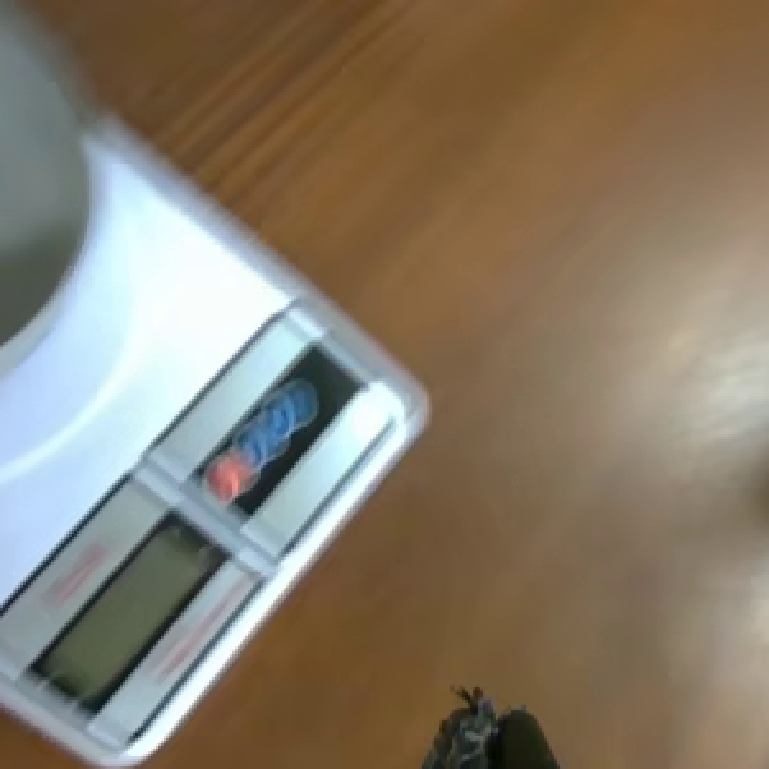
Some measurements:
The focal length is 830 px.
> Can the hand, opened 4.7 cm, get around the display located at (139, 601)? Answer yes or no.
yes
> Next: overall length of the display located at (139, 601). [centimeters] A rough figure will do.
6 cm
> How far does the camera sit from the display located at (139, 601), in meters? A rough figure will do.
0.26 m
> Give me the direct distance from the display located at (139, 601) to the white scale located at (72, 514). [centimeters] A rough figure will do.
3 cm
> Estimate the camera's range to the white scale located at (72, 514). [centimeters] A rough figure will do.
26 cm
